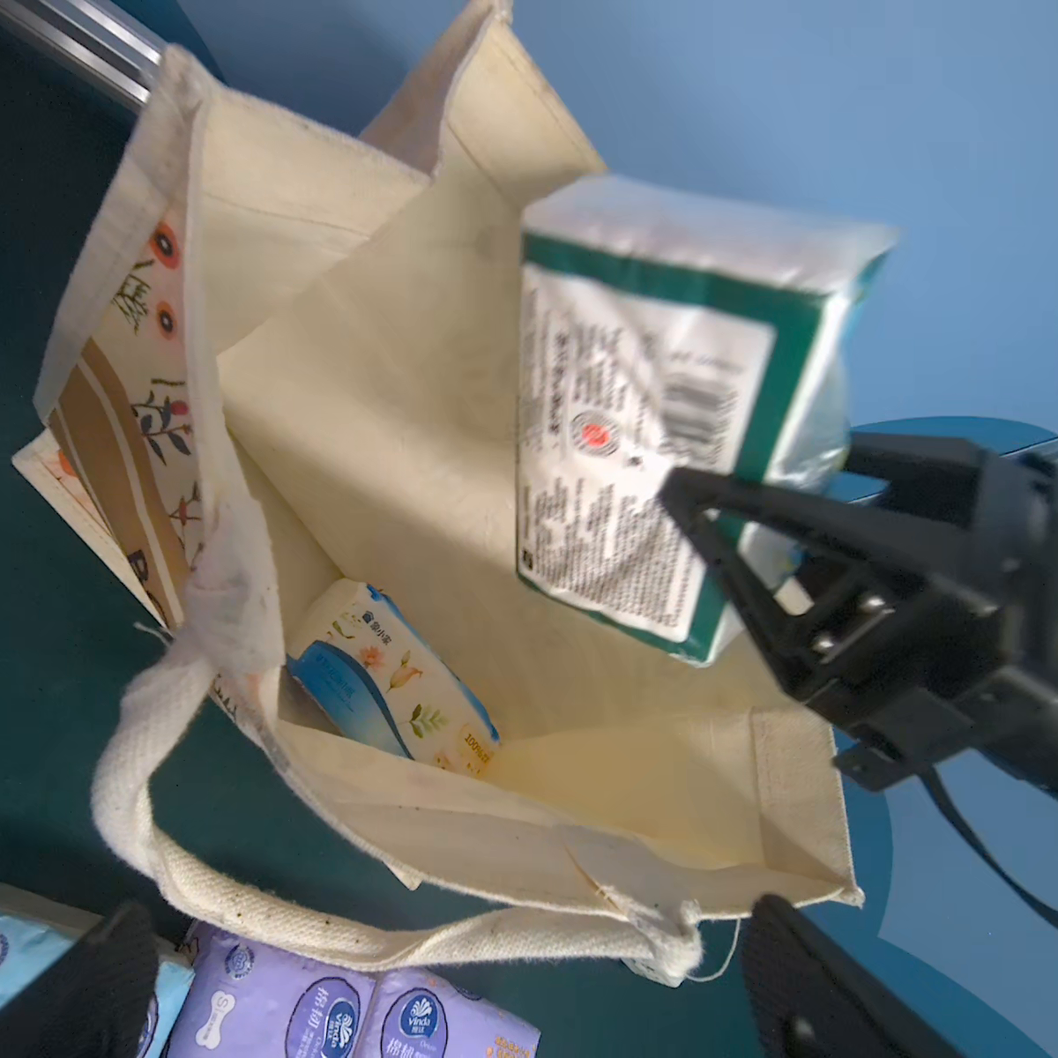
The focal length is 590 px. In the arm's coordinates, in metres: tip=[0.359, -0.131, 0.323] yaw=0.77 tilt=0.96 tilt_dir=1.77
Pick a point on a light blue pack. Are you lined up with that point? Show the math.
Light blue pack: pixel (12, 935)
Going straight down, the gripper lands at: (120, 783)
Offset right in the image ~ -0.042 m
Offset up in the image ~ -0.052 m
Image right, in the arm's axes = (cos(yaw), sin(yaw)) = (cos(0.77), sin(0.77)) = (0.718, 0.696)
Image up, in the arm's axes = (-sin(yaw), cos(yaw)) = (-0.696, 0.718)
Move = offset right * image right + offset up * image up = -0.042 * (0.718, 0.696) + (-0.052) * (-0.696, 0.718) = (0.006, -0.067) m
New position = tip + move = (0.359, -0.131) + (0.006, -0.067) = (0.365, -0.198) m
Distance to move = sqrt(0.006**2 + (-0.067)**2) = 0.067 m
Lined up (within 0.02 m)? 0.067 >= 0.02, so no
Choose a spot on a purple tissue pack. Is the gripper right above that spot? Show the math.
Purple tissue pack: pixel (264, 1001)
Going straight down, the gripper lands at: (120, 783)
Offset right in the image ~ 0.069 m
Offset up in the image ~ -0.097 m
Image right, in the arm's axes = (cos(yaw), sin(yaw)) = (cos(0.77), sin(0.77)) = (0.718, 0.696)
Image up, in the arm's axes = (-sin(yaw), cos(yaw)) = (-0.696, 0.718)
Move = offset right * image right + offset up * image up = 0.069 * (0.718, 0.696) + (-0.097) * (-0.696, 0.718) = (0.117, -0.022) m
New position = tip + move = (0.359, -0.131) + (0.117, -0.022) = (0.476, -0.153) m
Distance to move = sqrt(0.117**2 + (-0.022)**2) = 0.119 m
Lined up (within 0.02 m)? 0.119 >= 0.02, so no
